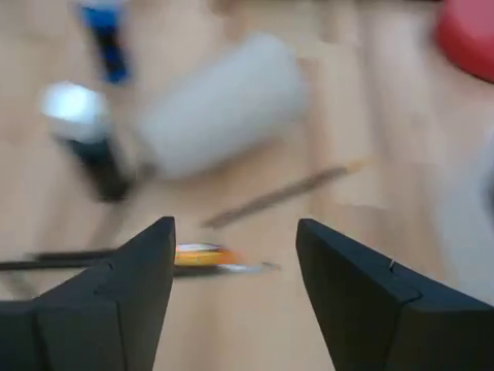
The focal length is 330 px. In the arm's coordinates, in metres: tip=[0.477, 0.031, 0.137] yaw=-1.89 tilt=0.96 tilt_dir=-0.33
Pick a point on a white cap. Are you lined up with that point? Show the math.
White cap: pixel (74, 104)
Going straight down, the gripper lands at: (222, 332)
Gap right in the image ≈ -0.088 m
Gap up in the image ≈ 0.100 m
Image right, in the arm's axes = (cos(yaw), sin(yaw)) = (cos(-1.89), sin(-1.89)) = (-0.314, -0.949)
Image up, in the arm's axes = (-sin(yaw), cos(yaw)) = (0.949, -0.314)
Move = gap right × image right + gap up × image up = -0.088 × (-0.314, -0.949) + 0.100 × (0.949, -0.314) = (0.123, 0.052) m
New position = tip + move = (0.477, 0.031) + (0.123, 0.052) = (0.600, 0.083) m
Length of the move = √(0.123² + 0.052²) = 0.134 m
Lined up (within 0.02 m)? 0.134 ≥ 0.02, so no
